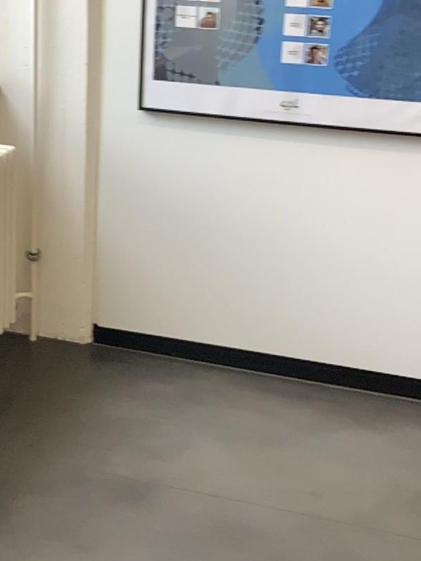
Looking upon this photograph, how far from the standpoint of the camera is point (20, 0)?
350cm

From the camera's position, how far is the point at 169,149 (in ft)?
11.7

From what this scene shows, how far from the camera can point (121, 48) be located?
3.49 m

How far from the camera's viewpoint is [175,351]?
3803 mm

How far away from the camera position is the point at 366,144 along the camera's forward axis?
3.40m

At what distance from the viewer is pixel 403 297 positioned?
3549mm

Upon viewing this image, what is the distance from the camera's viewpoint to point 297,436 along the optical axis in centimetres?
339

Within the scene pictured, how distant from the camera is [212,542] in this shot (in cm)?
282

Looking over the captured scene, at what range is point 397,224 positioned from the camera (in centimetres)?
347
